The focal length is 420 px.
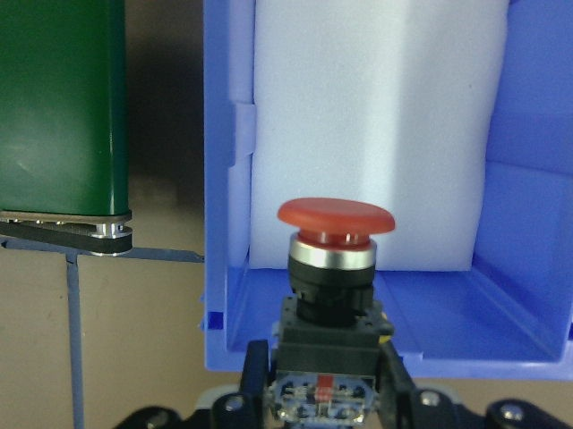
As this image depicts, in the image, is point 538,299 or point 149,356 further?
point 149,356

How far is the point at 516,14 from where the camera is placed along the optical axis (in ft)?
0.910

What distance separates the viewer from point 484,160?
308 millimetres

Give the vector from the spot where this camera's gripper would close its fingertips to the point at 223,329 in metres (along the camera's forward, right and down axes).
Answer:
(0.058, -0.046, 0.003)

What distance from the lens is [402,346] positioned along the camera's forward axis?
0.238m

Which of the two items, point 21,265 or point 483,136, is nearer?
point 483,136

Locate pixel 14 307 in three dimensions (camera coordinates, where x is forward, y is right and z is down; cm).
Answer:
(36.7, -24.2, 8.3)

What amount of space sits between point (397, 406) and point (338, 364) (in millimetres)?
23

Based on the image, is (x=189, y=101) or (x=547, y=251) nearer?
(x=547, y=251)

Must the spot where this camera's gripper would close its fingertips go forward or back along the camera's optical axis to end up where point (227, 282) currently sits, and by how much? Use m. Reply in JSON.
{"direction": "forward", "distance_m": 0.056}

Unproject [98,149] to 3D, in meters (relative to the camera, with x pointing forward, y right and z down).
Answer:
(0.265, -0.121, -0.041)

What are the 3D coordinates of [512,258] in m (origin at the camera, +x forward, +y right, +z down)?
(0.276, 0.149, 0.029)

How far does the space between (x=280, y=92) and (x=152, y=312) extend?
22.0 cm

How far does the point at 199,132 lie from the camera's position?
33.1 centimetres

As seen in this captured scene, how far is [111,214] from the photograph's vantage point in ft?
0.907

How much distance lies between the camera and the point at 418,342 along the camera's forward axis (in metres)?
0.242

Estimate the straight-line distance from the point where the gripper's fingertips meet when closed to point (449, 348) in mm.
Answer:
115

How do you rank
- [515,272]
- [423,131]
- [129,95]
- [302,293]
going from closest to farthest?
[302,293] < [515,272] < [423,131] < [129,95]

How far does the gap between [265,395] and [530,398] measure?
0.366m

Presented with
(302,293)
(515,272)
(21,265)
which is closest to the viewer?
(302,293)

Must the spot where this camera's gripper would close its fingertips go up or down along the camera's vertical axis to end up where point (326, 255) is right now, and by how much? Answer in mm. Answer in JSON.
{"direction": "up", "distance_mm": 44}

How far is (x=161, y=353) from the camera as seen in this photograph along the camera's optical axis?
14.83 inches

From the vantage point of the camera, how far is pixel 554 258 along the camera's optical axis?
237mm

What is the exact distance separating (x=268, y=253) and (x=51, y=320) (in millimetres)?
212

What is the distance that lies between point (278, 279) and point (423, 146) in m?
0.144

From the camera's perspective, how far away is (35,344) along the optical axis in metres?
0.375

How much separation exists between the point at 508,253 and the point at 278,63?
20.4cm
